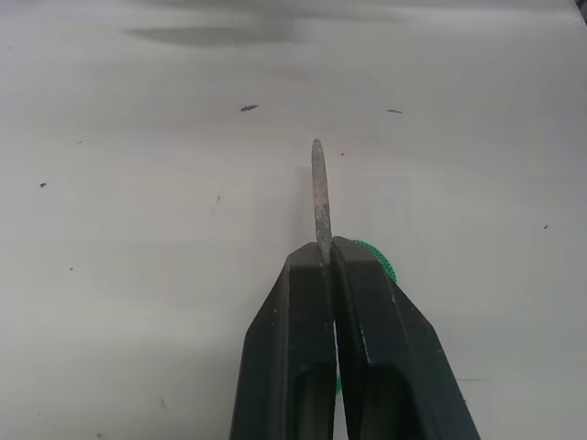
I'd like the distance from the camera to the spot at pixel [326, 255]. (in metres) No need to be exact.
~0.09 m
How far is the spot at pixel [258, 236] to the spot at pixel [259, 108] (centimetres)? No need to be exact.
~6 cm
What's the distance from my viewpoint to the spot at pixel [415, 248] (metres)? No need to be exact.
~0.11 m
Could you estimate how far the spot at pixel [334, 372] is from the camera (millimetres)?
~61 mm
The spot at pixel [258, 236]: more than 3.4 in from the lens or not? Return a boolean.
True
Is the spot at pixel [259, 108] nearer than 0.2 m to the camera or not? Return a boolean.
True
